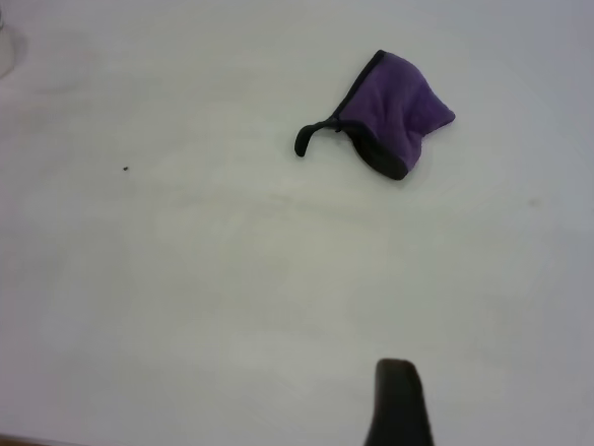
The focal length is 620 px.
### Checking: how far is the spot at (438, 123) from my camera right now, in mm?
Somewhere near 592mm.

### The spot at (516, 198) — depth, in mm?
Somewhere near 560mm.

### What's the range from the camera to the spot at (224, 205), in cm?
Roughly 54.8cm from the viewpoint.

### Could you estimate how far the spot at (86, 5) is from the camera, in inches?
Roughly 26.3in.

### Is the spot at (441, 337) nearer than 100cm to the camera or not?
yes

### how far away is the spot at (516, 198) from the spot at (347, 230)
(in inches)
I get 6.2in.

